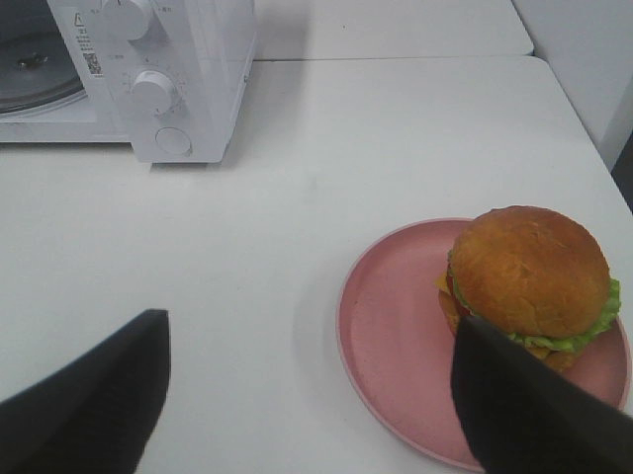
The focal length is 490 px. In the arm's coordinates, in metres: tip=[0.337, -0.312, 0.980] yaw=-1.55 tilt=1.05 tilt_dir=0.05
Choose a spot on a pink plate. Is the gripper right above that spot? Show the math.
Pink plate: at (386, 327)
Spot straight below the gripper: below the image
Offset right in the image ≈ 0.050 m
Offset up in the image ≈ 0.129 m
Image right, in the arm's axes = (cos(yaw), sin(yaw)) = (cos(-1.55), sin(-1.55)) = (0.021, -1.000)
Image up, in the arm's axes = (-sin(yaw), cos(yaw)) = (1.000, 0.021)
Move = offset right × image right + offset up × image up = 0.050 × (0.021, -1.000) + 0.129 × (1.000, 0.021) = (0.130, -0.047) m
Target = tip + move = (0.337, -0.312) + (0.130, -0.047) = (0.467, -0.359) m
Length of the move = √(0.130² + (-0.047)²) = 0.138 m
Lined up (within 0.02 m)? 0.138 ≥ 0.02, so no
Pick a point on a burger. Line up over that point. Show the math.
Burger: at (529, 272)
Spot straight below the gripper: below the image
Offset right in the image ≈ 0.127 m
Offset up in the image ≈ 0.115 m
Image right, in the arm's axes = (cos(yaw), sin(yaw)) = (cos(-1.55), sin(-1.55)) = (0.021, -1.000)
Image up, in the arm's axes = (-sin(yaw), cos(yaw)) = (1.000, 0.021)
Move = offset right × image right + offset up × image up = 0.127 × (0.021, -1.000) + 0.115 × (1.000, 0.021) = (0.118, -0.125) m
Target = tip + move = (0.337, -0.312) + (0.118, -0.125) = (0.455, -0.437) m
Length of the move = √(0.118² + (-0.125)²) = 0.172 m
Lined up already (within 0.02 m)? 0.172 ≥ 0.02, so no
